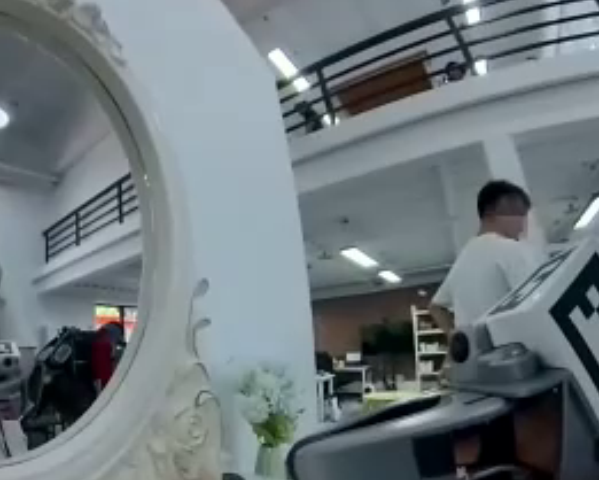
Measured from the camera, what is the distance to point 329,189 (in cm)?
334.3

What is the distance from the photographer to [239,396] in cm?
52.0

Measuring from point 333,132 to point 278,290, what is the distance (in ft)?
8.425

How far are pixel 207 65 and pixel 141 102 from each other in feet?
1.273

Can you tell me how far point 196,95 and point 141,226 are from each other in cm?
36.0

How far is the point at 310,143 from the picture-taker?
10.644ft

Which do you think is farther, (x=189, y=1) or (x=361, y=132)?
(x=361, y=132)

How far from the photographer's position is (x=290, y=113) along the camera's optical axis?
363.2 cm

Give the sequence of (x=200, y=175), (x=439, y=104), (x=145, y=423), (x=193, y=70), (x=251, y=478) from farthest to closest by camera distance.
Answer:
1. (x=439, y=104)
2. (x=193, y=70)
3. (x=200, y=175)
4. (x=251, y=478)
5. (x=145, y=423)

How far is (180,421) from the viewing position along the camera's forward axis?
0.395 metres

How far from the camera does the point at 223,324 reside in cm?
56.9

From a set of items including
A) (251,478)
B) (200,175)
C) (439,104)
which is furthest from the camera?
(439,104)

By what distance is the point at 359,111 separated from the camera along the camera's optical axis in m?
3.410

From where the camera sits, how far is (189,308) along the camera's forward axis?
46.9cm

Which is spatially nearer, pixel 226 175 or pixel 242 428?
pixel 242 428

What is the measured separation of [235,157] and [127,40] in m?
0.344

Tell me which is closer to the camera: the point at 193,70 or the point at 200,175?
the point at 200,175

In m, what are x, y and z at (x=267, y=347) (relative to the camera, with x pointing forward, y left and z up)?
(0.717, 0.060, -0.225)

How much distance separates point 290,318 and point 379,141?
96.86 inches

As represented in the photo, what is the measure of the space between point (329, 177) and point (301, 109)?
0.865m

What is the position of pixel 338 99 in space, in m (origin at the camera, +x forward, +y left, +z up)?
(3.525, -0.415, 1.347)

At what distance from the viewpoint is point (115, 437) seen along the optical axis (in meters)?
0.299

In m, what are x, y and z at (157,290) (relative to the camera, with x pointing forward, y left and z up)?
(0.445, 0.191, -0.066)
